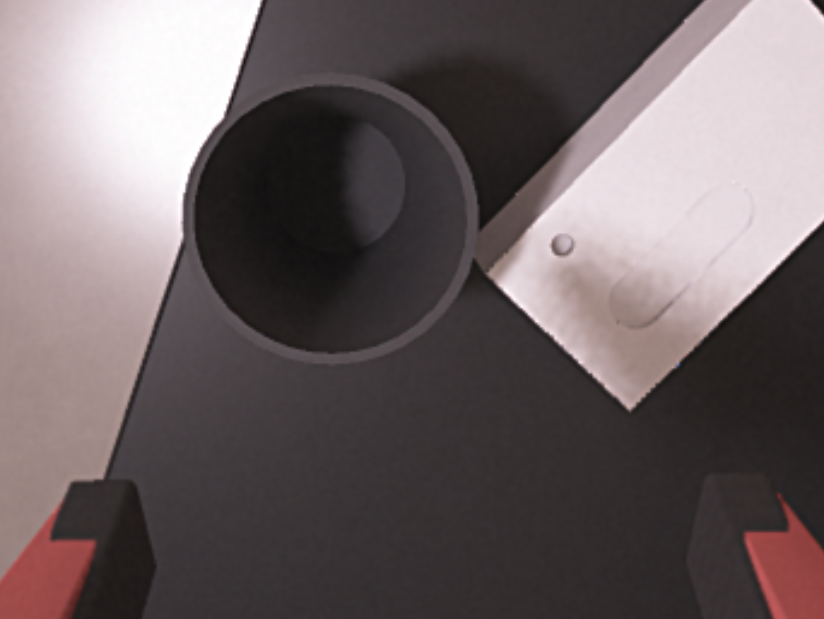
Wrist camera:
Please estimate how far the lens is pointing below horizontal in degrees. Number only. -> 75
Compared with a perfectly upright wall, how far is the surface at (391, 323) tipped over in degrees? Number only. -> 9
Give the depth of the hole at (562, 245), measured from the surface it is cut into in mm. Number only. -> 5
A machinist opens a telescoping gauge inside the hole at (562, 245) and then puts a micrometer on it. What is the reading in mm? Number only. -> 7
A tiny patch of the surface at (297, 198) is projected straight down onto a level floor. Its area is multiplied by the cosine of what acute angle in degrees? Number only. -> 0
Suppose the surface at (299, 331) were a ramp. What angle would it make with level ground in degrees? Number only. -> 82
